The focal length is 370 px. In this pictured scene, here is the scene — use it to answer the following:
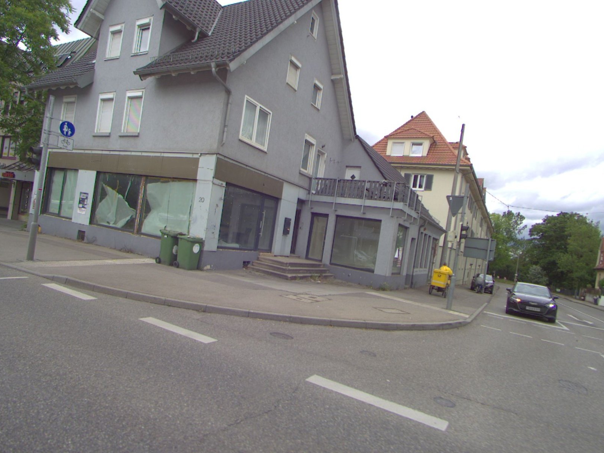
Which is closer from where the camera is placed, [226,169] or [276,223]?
[226,169]

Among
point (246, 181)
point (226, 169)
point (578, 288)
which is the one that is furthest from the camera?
point (578, 288)

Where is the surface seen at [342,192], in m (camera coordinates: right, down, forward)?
(1.78, -1.42, 16.46)

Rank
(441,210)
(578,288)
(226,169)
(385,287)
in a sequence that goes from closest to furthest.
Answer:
(226,169) < (385,287) < (441,210) < (578,288)

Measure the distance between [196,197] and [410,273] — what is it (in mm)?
11900

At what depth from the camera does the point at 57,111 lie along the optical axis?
16705mm

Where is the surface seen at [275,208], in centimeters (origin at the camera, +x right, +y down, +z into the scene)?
(-109, -70, 1533)

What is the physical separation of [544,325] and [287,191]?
10.5 meters

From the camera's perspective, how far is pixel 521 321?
44.3 ft

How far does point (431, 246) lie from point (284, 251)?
11.3 metres

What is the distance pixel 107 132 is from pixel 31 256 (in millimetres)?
7142

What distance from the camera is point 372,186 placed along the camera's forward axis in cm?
1583

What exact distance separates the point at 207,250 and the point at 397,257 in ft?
28.9

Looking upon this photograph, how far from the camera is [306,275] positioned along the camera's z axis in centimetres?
1403

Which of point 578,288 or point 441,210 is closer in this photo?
point 441,210

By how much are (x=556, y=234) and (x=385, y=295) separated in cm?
8343

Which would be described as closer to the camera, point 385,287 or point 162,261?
point 162,261

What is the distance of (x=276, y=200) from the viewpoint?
50.2 feet

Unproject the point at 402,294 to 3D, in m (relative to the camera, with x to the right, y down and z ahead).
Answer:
(3.93, 2.55, 14.61)

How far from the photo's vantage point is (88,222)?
1485 cm

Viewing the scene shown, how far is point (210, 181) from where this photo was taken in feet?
38.6

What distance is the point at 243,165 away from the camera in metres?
13.0

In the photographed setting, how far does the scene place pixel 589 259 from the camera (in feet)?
220
